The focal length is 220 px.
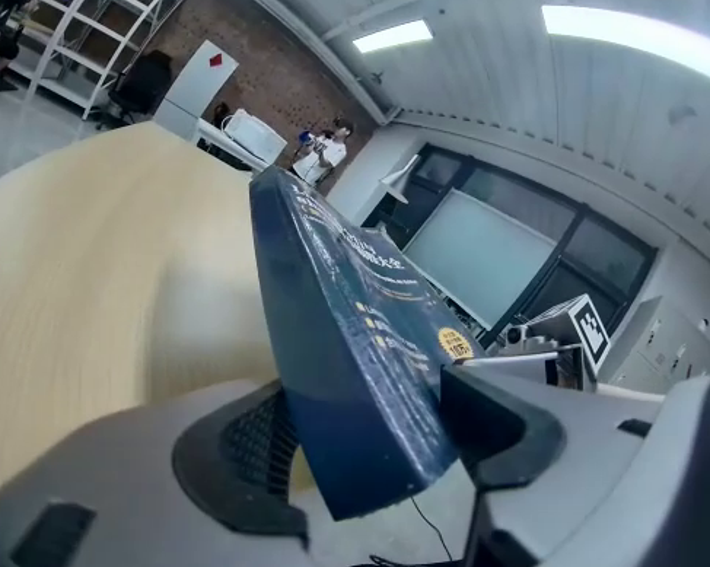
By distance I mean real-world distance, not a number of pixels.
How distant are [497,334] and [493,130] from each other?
251.9cm

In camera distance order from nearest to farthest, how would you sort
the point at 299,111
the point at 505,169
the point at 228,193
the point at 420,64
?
1. the point at 228,193
2. the point at 420,64
3. the point at 505,169
4. the point at 299,111

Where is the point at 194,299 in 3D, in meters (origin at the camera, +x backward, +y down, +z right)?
(-0.209, 0.020, -0.170)

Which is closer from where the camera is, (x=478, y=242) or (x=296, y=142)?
(x=478, y=242)

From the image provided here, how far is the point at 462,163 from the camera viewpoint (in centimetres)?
267.9

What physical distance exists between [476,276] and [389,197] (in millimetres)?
1950

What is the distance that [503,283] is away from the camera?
2.180 meters

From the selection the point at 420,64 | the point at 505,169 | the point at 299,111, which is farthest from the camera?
the point at 299,111

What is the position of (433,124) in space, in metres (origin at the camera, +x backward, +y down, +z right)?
(-2.732, -2.429, 1.181)

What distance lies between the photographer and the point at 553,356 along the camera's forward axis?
129 mm

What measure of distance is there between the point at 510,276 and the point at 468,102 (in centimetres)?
223.2

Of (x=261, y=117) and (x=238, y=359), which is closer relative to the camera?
(x=238, y=359)

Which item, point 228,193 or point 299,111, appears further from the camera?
point 299,111

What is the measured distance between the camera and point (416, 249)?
3021 mm

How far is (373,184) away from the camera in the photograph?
3.357m

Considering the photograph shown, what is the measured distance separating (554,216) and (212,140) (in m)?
3.479

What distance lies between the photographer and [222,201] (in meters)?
0.454

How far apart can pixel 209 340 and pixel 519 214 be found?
310.2 cm

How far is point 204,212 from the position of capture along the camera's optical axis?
1.186 feet

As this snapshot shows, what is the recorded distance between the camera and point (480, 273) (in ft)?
7.819

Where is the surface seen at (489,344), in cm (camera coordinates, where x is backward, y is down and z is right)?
(-204.9, 67.0, 139.0)

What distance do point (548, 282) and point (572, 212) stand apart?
0.935m

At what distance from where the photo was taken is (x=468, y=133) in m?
2.330
